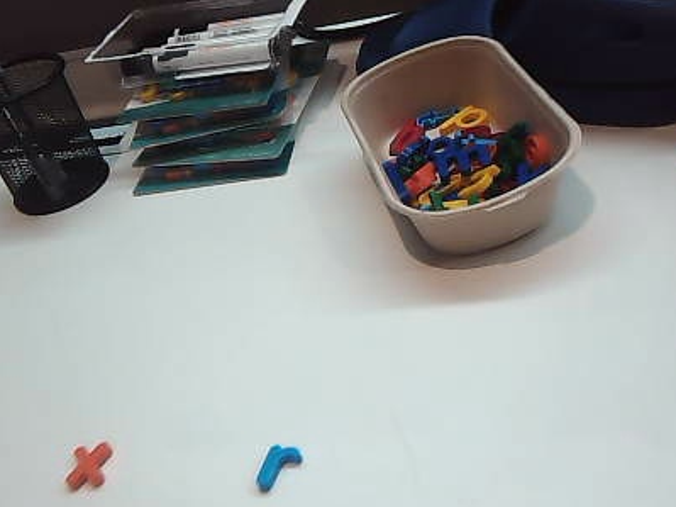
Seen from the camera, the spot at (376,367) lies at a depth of 41.0 cm.
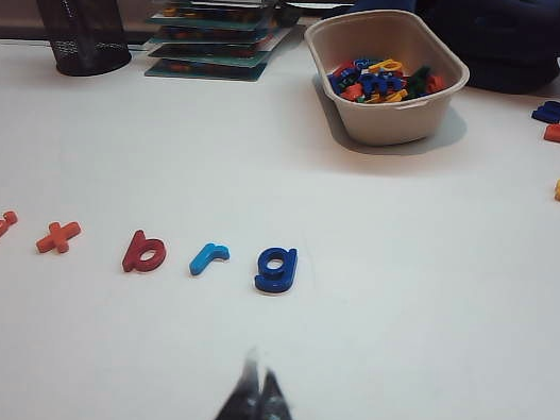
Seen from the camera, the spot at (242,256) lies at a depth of 30.4 cm.
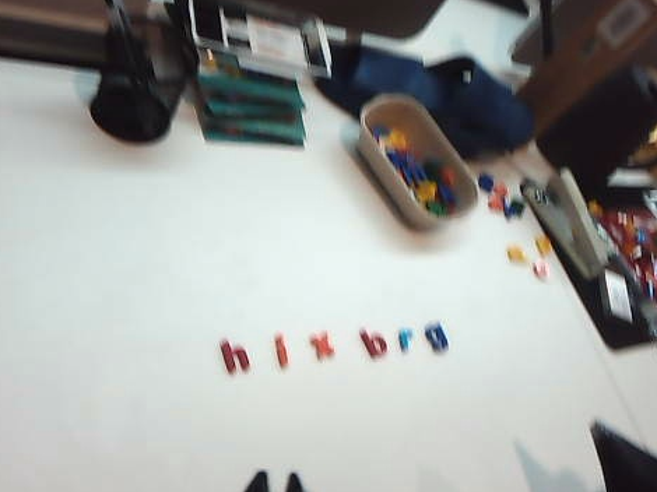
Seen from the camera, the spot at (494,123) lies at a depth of 85.7 cm.
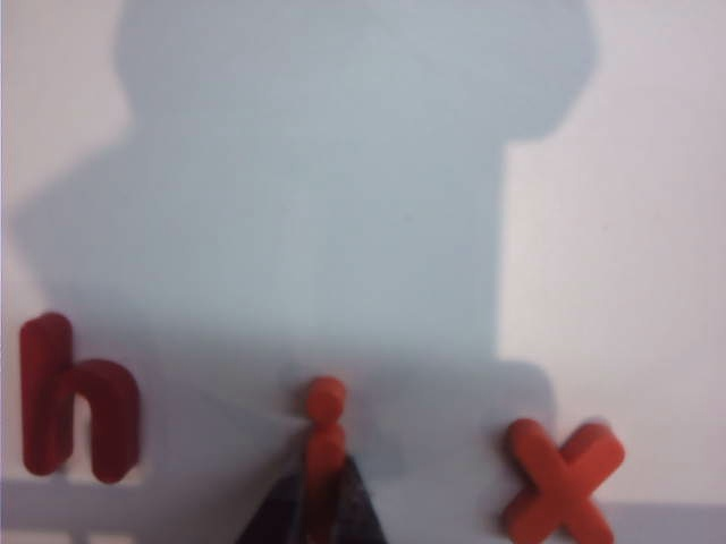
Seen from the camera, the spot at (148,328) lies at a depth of 9.1 cm.
